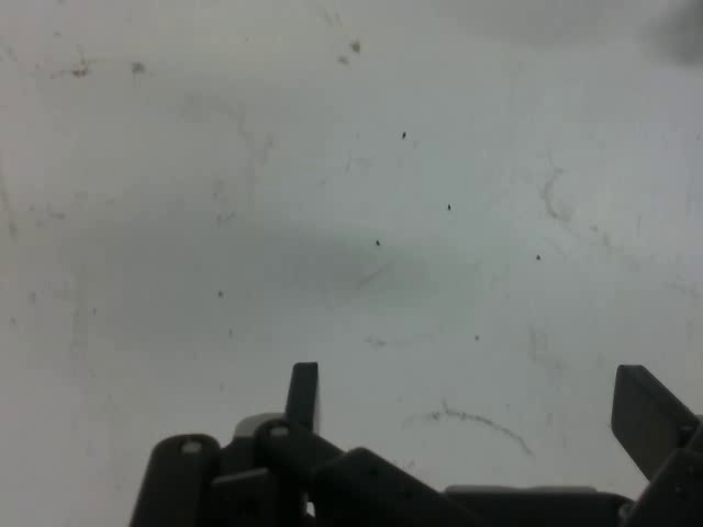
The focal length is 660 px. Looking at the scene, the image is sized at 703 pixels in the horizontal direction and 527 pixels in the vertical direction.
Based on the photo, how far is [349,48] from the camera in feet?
1.34

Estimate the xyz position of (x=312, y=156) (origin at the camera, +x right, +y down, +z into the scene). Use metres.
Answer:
(-0.023, -0.063, 0.391)

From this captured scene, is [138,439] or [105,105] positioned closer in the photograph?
[138,439]

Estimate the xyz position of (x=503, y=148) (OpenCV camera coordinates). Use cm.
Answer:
(8.9, -6.7, 39.1)

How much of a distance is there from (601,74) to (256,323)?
0.25m

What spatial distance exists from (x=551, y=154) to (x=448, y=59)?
3.37 inches

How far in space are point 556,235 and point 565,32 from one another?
0.13 m

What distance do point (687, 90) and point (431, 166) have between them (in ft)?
0.53

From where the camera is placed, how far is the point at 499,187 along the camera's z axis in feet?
1.26

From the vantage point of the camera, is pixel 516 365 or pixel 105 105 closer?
pixel 516 365

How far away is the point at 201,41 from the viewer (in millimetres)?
413

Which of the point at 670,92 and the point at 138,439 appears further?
the point at 670,92

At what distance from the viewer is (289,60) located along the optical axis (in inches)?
16.07

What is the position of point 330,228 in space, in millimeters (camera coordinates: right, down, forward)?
(-12, -20, 379)

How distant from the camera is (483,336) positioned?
1.187ft

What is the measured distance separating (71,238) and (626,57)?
13.54 inches

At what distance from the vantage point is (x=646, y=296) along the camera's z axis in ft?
1.20

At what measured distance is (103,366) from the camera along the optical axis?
14.17 inches

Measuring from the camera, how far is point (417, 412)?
13.85 inches

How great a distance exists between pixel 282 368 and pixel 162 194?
0.406 ft

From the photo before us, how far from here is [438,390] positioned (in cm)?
35.5
